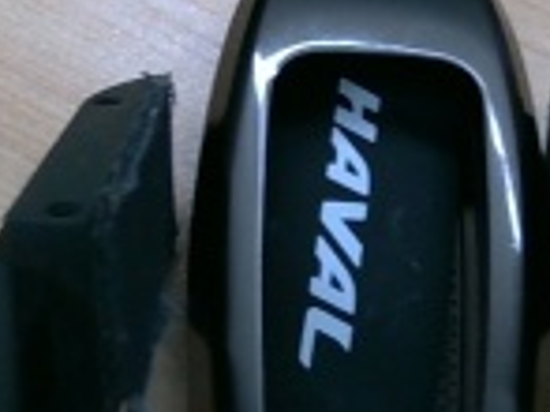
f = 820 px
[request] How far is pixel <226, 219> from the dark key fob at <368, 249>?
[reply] 0.015 metres
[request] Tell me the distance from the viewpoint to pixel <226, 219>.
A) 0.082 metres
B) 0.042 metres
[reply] A
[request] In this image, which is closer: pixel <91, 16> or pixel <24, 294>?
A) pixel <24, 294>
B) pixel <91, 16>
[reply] A
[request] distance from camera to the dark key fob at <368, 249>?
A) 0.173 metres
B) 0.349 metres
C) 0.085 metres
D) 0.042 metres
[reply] C
